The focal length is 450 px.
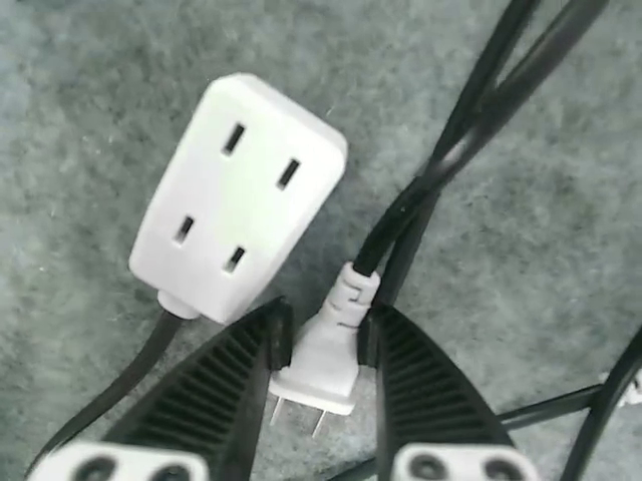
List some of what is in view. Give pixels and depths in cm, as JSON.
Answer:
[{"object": "white outlet block", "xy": [237, 195], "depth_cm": 8.8}, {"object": "white two-prong plug", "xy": [318, 363], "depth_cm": 11.3}]

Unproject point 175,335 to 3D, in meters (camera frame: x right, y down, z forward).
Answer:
(-0.042, 0.026, 0.123)

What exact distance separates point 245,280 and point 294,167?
26 millimetres

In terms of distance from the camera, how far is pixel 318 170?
0.279ft

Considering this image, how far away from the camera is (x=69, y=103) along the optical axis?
0.102 meters

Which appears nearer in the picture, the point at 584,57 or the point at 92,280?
the point at 584,57

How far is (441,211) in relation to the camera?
0.359ft

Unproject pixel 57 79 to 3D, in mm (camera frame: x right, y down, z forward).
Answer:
(-61, -36, 101)

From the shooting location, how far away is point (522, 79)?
0.076 meters

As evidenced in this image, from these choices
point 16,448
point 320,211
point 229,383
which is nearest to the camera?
point 229,383

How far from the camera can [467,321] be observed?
120mm

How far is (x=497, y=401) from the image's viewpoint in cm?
12.9

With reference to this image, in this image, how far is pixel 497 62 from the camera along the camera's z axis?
0.096 m

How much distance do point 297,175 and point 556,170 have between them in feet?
0.203

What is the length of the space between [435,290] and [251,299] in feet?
0.158

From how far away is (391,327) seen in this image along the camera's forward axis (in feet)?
0.344

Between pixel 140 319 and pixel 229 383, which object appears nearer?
pixel 229 383

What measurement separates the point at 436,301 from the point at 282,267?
0.135 feet
